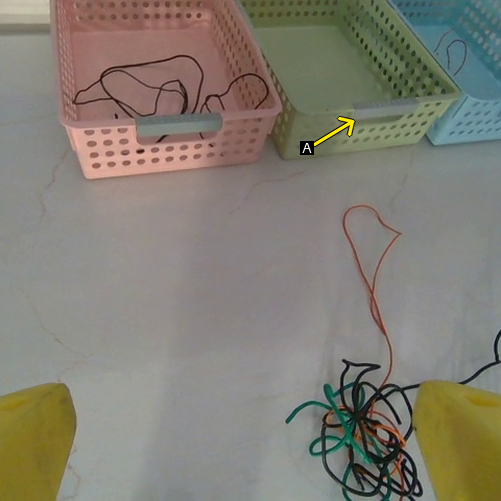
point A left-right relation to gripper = right
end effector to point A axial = 39 centimetres
